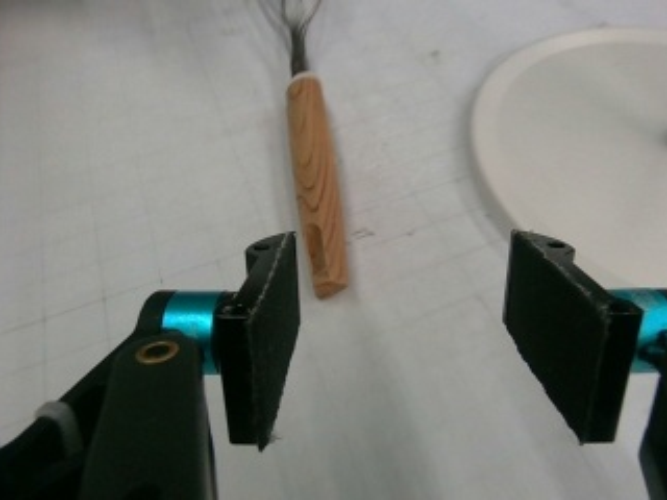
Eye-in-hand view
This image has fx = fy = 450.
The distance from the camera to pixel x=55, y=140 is 10.0in.
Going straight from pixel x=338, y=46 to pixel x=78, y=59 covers 6.6in.
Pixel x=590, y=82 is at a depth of 9.4in.
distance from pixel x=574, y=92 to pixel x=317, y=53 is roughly 6.1in
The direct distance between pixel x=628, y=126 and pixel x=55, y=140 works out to 11.8in.
